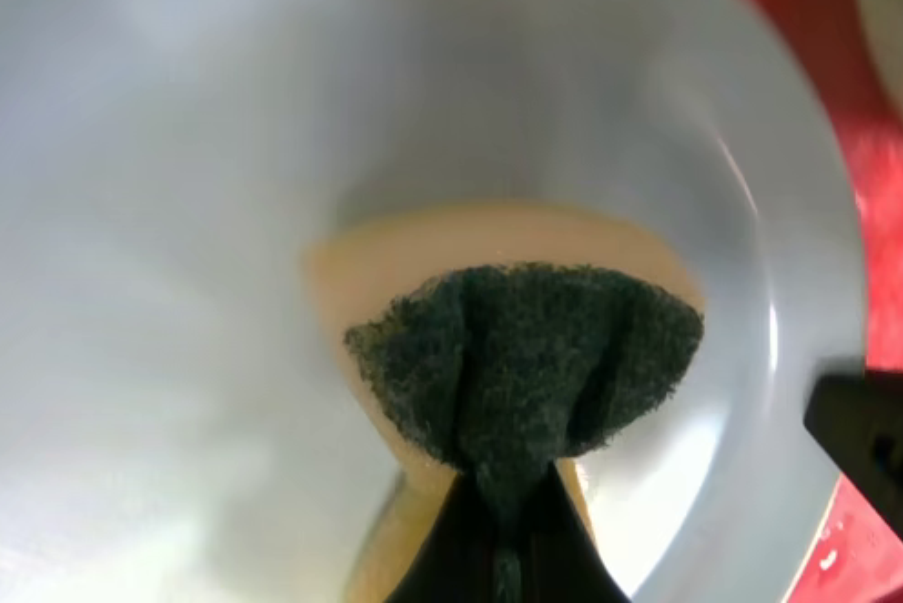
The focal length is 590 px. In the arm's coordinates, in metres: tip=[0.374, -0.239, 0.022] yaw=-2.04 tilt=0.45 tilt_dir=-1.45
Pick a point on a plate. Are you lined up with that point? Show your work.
Plate: at (206, 101)
Where the gripper would land: (461, 420)
Offset right in the picture ≈ -0.040 m
Offset up in the picture ≈ 0.059 m
Picture right, in the arm's axes = (cos(yaw), sin(yaw)) = (cos(-2.04), sin(-2.04)) = (-0.452, -0.892)
Picture up, in the arm's axes = (-sin(yaw), cos(yaw)) = (0.892, -0.452)
Move = offset right × picture right + offset up × picture up = -0.040 × (-0.452, -0.892) + 0.059 × (0.892, -0.452) = (0.071, 0.009) m
New position = tip + move = (0.374, -0.239) + (0.071, 0.009) = (0.445, -0.230) m
Distance to move = √(0.071² + 0.009²) = 0.072 m
Lined up (within 0.02 m)? 0.072 ≥ 0.02, so no
